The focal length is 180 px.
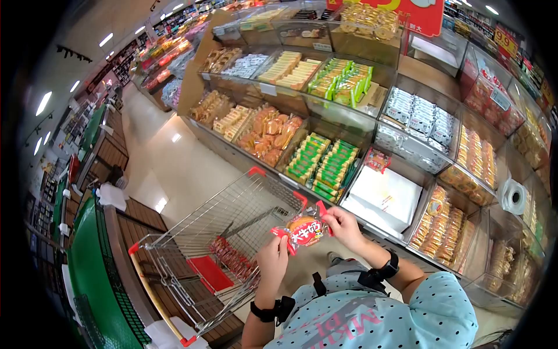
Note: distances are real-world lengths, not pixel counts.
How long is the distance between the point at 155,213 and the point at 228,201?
1.287 m

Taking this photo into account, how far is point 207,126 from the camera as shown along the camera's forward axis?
3.433ft

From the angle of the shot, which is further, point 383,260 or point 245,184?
point 245,184

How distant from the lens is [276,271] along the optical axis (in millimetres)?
318

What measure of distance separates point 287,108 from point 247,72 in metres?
0.293

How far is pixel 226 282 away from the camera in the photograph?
0.682 metres

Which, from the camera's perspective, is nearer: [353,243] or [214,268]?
[353,243]

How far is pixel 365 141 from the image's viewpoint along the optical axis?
0.730 m

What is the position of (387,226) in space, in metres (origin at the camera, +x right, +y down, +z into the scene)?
(0.379, 0.225, 0.606)

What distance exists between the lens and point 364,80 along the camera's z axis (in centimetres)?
58.9

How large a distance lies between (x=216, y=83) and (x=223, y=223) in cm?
99.1

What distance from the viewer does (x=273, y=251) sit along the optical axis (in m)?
0.333

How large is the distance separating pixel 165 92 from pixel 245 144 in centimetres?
144.1

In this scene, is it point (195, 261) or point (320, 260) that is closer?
point (195, 261)

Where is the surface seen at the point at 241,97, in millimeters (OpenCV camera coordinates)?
(-337, -488, 1104)

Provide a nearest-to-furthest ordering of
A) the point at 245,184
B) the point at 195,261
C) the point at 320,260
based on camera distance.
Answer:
the point at 195,261, the point at 245,184, the point at 320,260

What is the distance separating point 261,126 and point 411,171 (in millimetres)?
715

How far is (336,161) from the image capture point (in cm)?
73.5

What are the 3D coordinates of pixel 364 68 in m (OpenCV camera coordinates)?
(0.307, -0.424, 0.614)

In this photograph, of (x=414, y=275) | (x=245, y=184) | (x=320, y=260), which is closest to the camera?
(x=414, y=275)

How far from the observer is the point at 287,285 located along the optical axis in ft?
3.757

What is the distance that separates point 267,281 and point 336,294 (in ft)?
0.494

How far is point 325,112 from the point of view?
0.720 meters
